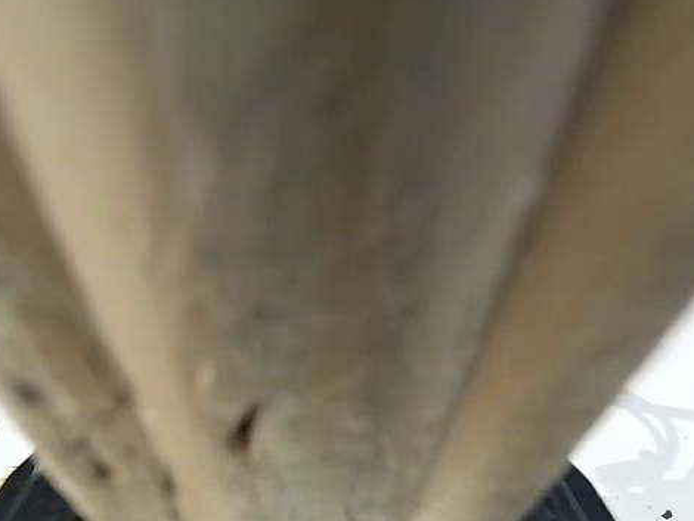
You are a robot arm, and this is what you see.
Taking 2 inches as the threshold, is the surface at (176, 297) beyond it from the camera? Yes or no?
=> No.
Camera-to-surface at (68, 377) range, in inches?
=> 1.4
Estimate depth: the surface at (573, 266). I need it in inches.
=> 1.5
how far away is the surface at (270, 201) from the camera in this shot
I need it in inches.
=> 1.3
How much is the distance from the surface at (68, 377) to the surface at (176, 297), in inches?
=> 0.5
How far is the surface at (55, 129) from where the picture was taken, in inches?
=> 1.2
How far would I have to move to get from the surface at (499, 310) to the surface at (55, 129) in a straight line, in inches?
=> 1.6
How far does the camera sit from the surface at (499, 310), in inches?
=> 1.7
